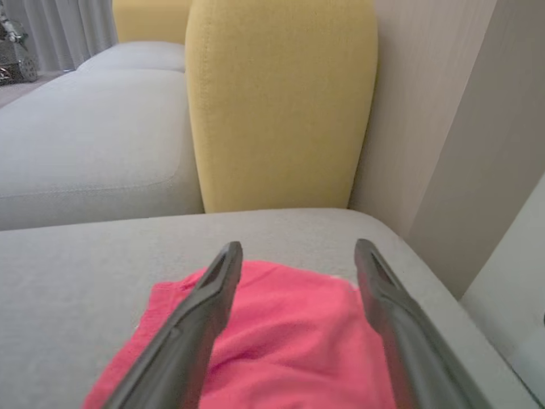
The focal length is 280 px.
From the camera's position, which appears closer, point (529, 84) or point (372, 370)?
point (372, 370)

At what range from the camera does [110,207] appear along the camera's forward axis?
1.728 feet

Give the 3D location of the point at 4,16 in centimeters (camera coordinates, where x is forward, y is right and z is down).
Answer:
(247.4, -225.1, -158.2)

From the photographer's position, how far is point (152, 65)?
1.583 m

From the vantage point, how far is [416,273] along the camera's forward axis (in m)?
0.324

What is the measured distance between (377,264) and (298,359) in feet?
0.293

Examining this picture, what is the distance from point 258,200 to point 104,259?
11.02 inches

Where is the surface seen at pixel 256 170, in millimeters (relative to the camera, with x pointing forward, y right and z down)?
(501, -27, -60)

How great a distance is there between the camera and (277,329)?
6.24 inches

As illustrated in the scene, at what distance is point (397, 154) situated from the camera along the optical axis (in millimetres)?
459

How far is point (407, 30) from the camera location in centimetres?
41.5

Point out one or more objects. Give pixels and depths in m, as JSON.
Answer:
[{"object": "cloth", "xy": [283, 329], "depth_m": 0.159}]

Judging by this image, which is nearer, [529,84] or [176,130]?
[529,84]

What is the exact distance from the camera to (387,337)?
0.071 metres

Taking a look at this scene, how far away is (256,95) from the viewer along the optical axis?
435mm

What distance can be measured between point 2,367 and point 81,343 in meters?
0.053

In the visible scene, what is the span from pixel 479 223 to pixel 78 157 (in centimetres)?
75.7

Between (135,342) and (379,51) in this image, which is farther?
(379,51)
